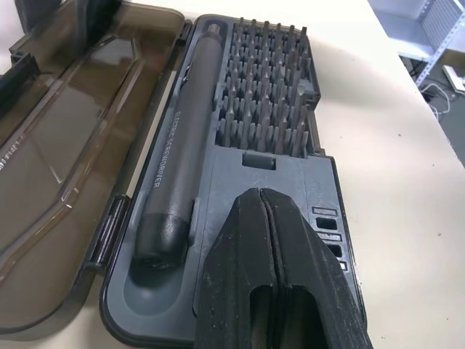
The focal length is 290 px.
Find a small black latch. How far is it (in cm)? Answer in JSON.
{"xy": [113, 221], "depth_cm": 9.8}
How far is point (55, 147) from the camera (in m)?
0.123
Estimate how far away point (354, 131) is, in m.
0.161
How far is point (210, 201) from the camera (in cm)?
10.4
